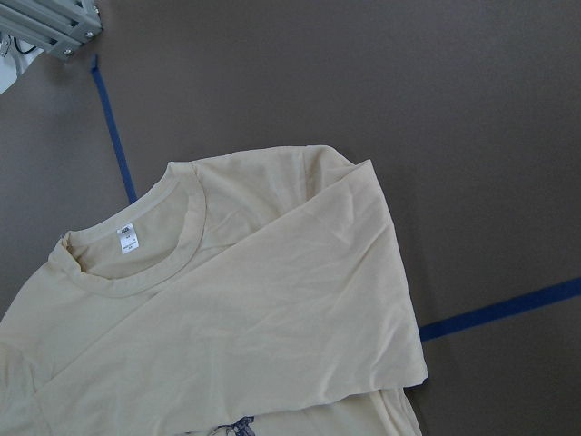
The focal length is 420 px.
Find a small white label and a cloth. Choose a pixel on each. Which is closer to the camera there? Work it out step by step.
Small white label: at (128, 238), depth ~ 40.3 cm
Cloth: at (259, 302), depth ~ 32.7 cm
Comparison: 32.7 < 40.3
Closer to the camera: cloth
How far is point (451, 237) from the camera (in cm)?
28.3
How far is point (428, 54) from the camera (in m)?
0.296
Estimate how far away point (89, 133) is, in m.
0.436
